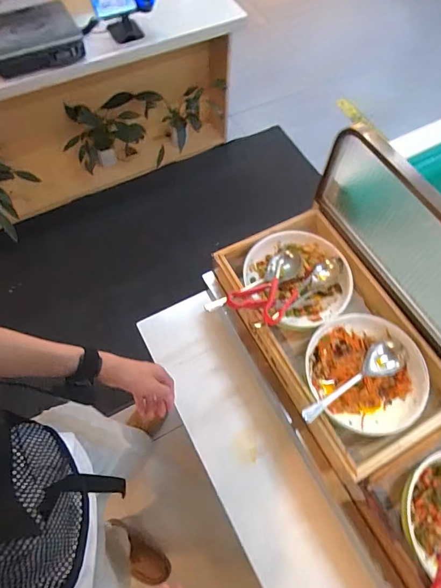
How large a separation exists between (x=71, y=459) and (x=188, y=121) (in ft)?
6.793

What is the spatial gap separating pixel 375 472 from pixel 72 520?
51.6 cm

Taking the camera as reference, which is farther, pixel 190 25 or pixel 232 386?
pixel 190 25

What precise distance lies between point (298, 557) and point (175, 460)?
895 millimetres

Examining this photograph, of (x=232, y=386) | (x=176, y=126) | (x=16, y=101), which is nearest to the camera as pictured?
(x=232, y=386)

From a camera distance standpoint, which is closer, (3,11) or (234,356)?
(234,356)

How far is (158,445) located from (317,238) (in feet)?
3.846

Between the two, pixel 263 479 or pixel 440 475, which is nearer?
pixel 440 475

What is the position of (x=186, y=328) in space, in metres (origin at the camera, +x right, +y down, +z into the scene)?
(-0.092, 0.093, 1.054)

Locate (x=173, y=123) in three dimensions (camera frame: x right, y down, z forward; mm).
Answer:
(-279, -1023, 2313)

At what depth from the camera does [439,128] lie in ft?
3.350

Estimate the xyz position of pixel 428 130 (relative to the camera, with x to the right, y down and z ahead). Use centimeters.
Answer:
(54.9, -43.1, 102.0)

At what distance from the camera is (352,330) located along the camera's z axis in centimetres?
87.1

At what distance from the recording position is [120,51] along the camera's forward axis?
67.42 inches

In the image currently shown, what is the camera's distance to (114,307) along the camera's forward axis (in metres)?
2.322

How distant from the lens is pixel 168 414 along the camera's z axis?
1.674 metres

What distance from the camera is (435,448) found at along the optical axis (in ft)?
2.404

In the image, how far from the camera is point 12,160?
219.4 cm

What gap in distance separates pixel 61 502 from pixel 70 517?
0.079ft

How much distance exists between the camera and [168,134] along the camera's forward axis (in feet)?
7.754

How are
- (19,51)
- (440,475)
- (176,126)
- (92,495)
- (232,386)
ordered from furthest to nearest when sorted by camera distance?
(176,126) → (19,51) → (232,386) → (440,475) → (92,495)

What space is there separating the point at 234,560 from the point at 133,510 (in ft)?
1.439

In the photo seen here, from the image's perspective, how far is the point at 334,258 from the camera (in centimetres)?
93.1
